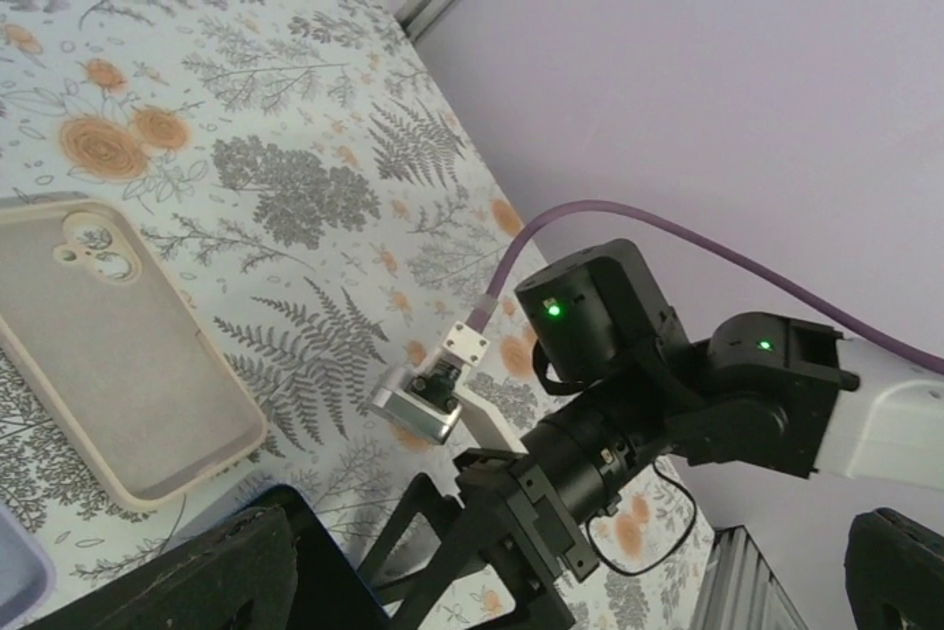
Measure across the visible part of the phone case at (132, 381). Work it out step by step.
Real size: about 15.2 cm
Endpoints: (10, 208), (202, 479)
Size in the image = sqrt((202 - 10)^2 + (479 - 208)^2) = 332 px
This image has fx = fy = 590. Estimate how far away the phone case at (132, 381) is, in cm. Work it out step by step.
Depth = focal length * real size / size in the image = 590 * 15.2 / 332 = 27.0 cm
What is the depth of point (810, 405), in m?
0.28
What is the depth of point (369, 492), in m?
0.36
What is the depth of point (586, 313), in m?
0.31
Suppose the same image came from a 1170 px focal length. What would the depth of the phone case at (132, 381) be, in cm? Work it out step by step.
Depth = focal length * real size / size in the image = 1170 * 15.2 / 332 = 53.6 cm
